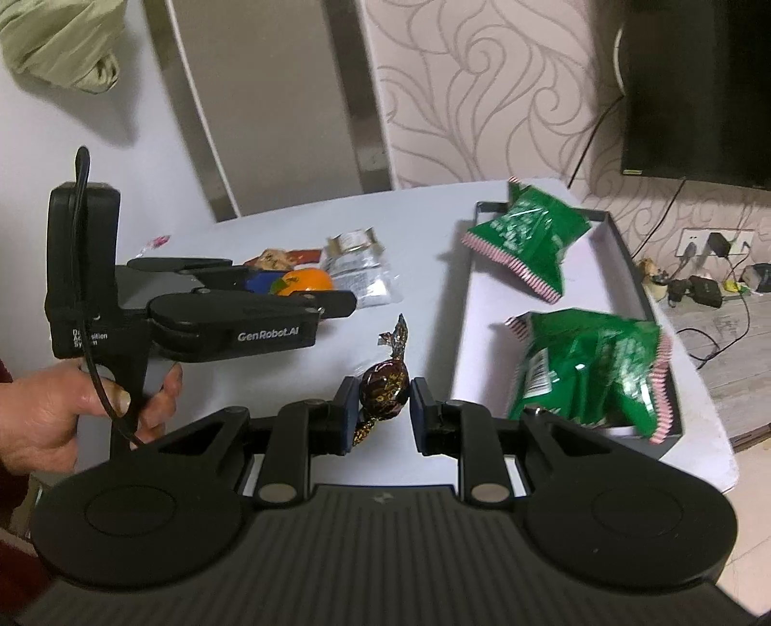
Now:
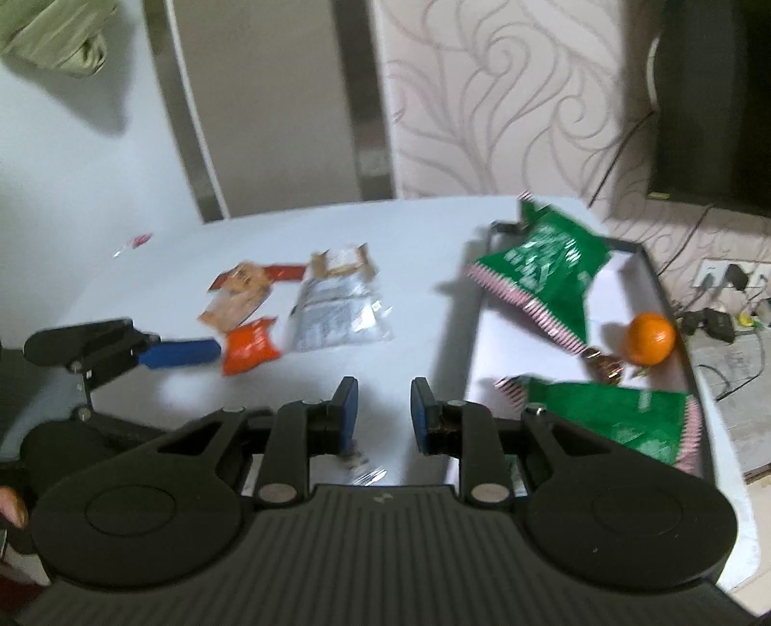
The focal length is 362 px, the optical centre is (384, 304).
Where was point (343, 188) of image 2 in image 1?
[346, 182]
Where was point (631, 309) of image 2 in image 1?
[602, 267]
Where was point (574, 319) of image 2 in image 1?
[550, 274]
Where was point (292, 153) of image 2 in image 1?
[297, 153]
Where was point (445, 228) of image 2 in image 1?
[439, 210]
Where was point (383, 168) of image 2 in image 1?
[381, 163]
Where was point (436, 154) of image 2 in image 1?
[427, 148]
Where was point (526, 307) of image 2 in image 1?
[511, 265]
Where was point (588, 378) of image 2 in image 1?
hidden
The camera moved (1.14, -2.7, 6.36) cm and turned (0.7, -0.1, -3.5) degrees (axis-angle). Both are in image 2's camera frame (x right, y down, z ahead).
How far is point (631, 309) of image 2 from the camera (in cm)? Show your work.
In image 1: (602, 267)
Lens distortion: too large to triangulate
Depth ≈ 28.5 cm
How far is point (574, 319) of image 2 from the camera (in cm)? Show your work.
In image 1: (550, 274)
Lens distortion: too large to triangulate
Depth ≈ 24.9 cm
